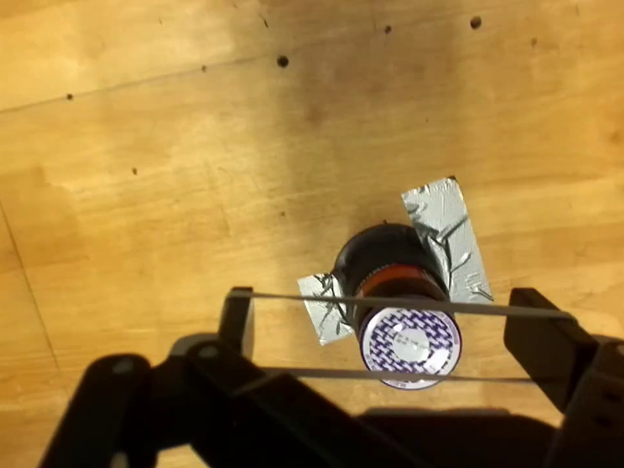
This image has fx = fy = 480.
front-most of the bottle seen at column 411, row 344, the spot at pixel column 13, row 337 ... the bottle seen at column 411, row 344
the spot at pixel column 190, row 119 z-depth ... 420 mm
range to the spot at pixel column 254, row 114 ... 416 mm
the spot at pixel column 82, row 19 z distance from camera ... 404 mm
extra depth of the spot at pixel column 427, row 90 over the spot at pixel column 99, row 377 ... 304 mm
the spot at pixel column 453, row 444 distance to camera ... 88 mm
